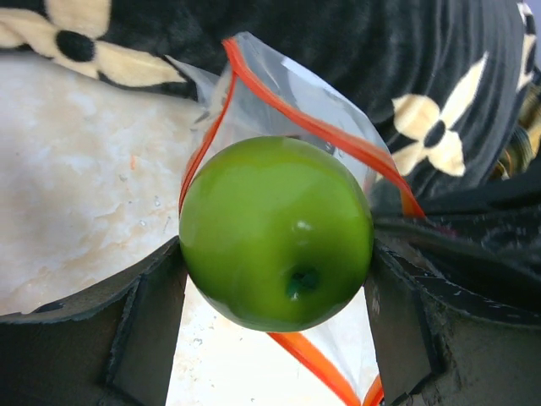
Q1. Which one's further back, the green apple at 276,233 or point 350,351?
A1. point 350,351

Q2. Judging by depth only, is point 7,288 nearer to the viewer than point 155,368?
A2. no

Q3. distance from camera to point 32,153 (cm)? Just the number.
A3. 27.8

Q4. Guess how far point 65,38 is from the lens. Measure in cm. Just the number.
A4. 25.5

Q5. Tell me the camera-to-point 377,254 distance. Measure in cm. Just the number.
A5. 12.3

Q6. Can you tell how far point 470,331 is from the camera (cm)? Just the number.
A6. 6.3

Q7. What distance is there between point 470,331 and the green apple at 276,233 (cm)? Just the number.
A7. 5.7

